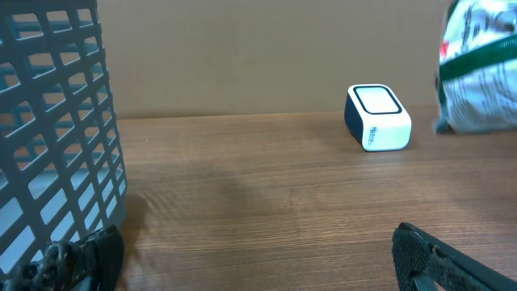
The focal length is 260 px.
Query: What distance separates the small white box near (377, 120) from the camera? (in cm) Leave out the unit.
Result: 45.0
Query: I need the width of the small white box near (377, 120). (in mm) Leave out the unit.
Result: 120
